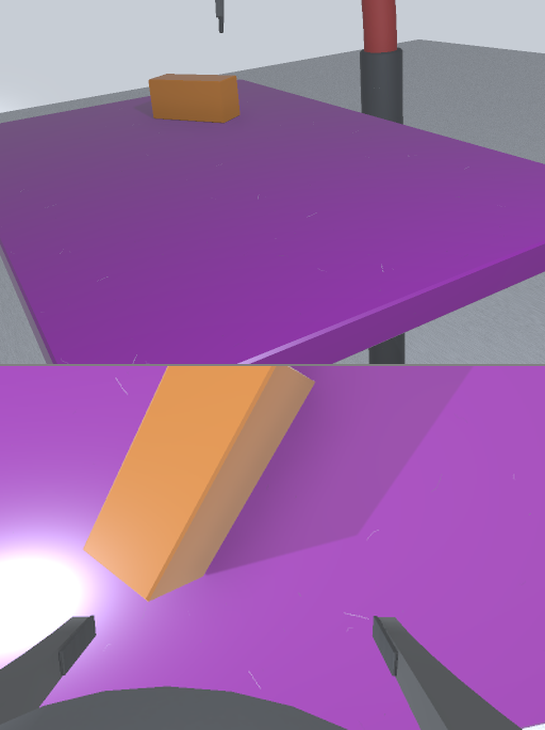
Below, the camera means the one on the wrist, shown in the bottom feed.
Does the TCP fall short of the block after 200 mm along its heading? no
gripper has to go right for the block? no
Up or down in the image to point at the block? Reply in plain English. In my own camera frame, to point at the block I have to go up.
